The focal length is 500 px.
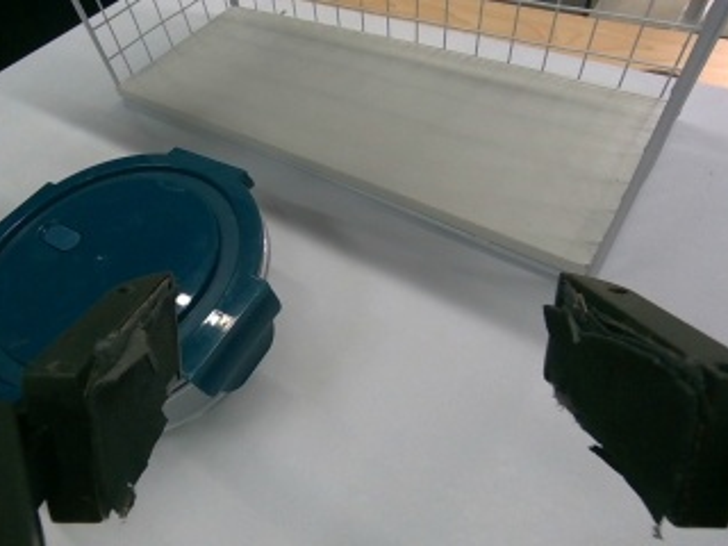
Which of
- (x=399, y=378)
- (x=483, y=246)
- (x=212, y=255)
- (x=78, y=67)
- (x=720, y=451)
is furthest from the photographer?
(x=78, y=67)

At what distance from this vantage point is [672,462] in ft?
0.24

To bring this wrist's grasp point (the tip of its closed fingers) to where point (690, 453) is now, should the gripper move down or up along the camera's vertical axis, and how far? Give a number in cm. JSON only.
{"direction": "down", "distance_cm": 1.8}

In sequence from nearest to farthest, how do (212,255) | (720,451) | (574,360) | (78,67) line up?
(720,451) → (574,360) → (212,255) → (78,67)

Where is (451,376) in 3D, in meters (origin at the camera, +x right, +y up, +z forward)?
(0.042, -0.050, 0.245)

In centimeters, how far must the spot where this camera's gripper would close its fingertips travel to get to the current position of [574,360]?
4.5

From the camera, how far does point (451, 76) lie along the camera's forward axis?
36.5cm

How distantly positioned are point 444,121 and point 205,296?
0.21 meters

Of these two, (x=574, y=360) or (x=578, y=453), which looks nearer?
(x=574, y=360)

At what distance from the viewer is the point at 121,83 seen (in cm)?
41.0

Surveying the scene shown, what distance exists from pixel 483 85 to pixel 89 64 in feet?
1.22

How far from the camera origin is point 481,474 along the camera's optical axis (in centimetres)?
21.7

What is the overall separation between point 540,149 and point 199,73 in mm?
279

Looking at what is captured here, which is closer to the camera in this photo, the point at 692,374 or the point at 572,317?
the point at 692,374

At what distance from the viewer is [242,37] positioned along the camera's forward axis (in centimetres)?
43.4

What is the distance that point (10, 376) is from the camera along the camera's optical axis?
0.610 feet

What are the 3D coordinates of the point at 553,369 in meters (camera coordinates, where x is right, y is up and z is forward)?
(0.036, -0.018, 0.097)

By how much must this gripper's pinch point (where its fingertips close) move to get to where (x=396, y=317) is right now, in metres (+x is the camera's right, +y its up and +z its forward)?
(0.018, -0.017, 0.155)

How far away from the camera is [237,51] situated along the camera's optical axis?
42.0 cm

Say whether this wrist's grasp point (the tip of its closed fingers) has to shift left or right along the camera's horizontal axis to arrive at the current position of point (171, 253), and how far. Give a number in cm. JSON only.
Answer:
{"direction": "left", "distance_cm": 8.4}

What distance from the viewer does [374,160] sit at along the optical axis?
1.047 feet

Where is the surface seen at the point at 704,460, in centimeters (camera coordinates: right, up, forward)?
(4.5, -2.5, 7.0)

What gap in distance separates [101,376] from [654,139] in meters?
0.22

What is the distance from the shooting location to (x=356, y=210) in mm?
316

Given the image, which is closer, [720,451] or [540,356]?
[720,451]

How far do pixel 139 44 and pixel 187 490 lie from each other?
1.412ft

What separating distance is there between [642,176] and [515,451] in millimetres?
135
